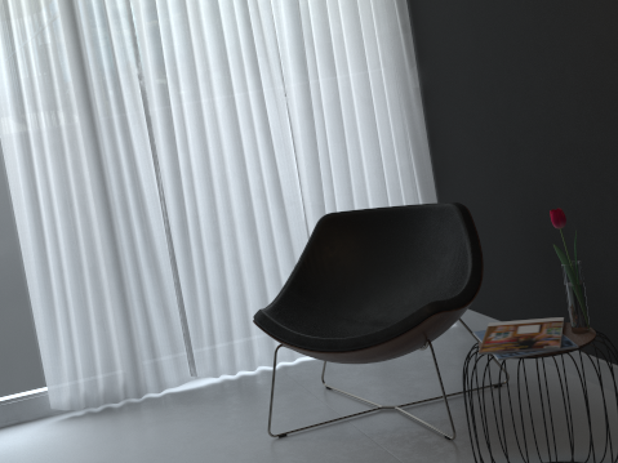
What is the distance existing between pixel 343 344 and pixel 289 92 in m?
1.46

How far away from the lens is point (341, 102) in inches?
197

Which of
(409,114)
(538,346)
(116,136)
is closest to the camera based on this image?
(538,346)

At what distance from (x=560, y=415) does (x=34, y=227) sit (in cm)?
217

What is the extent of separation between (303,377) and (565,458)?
4.87 feet

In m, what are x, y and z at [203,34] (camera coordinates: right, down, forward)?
(-0.45, -0.83, 4.74)

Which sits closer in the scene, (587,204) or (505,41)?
(587,204)

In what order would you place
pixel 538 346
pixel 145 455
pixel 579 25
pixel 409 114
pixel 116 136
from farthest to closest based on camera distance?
pixel 409 114 → pixel 116 136 → pixel 145 455 → pixel 579 25 → pixel 538 346

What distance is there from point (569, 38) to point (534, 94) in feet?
1.12

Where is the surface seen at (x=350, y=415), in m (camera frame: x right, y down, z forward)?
(0.15, 0.67, 4.20)

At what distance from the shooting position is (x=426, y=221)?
4387 millimetres

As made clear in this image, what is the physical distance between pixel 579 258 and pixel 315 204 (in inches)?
50.9

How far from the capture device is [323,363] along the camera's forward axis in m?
4.97

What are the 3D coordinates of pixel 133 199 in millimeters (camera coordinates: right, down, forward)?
(-736, -135, 4738)

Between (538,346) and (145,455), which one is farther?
(145,455)

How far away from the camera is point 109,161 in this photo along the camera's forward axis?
15.5 ft

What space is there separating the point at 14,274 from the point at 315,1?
1733mm

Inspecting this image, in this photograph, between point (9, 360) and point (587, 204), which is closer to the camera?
point (587, 204)

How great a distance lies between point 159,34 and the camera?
4.63 meters

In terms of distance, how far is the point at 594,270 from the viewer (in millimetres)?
4040

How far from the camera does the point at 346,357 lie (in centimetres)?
387

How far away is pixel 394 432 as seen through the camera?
3990 mm

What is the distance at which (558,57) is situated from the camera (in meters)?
3.96
